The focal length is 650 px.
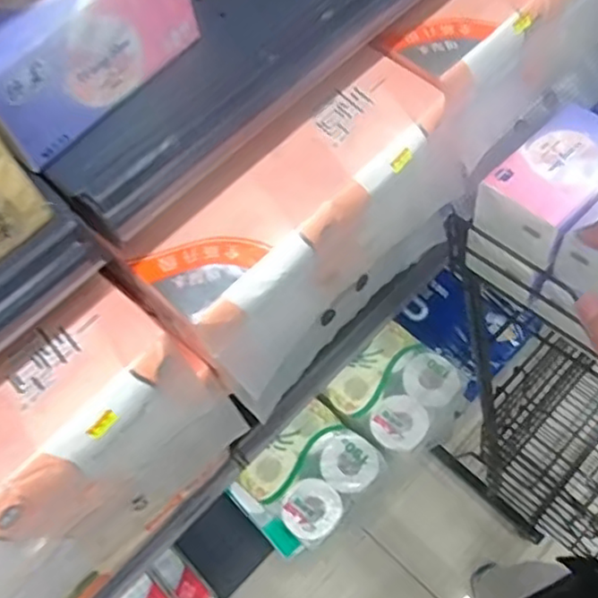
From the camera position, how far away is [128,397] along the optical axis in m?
0.458

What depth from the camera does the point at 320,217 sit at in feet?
1.651

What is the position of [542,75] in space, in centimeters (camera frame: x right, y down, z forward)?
(24.5, -22.3, 66.0)

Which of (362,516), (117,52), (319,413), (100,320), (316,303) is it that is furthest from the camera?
(362,516)

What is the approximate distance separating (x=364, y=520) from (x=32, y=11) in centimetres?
131.7

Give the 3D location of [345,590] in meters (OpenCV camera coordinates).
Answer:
(0.100, 0.634, 1.399)

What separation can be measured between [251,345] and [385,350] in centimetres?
71.1

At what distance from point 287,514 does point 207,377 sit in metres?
0.601

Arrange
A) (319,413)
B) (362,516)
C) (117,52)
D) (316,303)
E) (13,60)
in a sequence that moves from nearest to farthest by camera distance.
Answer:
(13,60)
(117,52)
(316,303)
(319,413)
(362,516)

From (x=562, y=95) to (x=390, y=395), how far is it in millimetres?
604

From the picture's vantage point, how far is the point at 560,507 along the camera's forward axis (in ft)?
3.617

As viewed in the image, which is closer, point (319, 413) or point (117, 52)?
point (117, 52)

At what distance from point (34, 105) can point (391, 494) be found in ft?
4.203

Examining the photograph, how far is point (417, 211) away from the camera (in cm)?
59.0

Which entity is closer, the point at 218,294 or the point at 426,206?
the point at 218,294

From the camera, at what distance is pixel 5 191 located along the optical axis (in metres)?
0.349

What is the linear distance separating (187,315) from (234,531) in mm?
943

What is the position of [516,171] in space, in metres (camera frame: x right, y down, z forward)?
(0.209, -0.122, 0.630)

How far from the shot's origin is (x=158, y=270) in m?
0.483

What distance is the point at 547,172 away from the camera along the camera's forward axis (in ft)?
2.054

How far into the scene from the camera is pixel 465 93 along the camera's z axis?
57.2 centimetres

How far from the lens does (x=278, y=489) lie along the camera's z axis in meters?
1.081

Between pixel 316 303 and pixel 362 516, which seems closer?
pixel 316 303
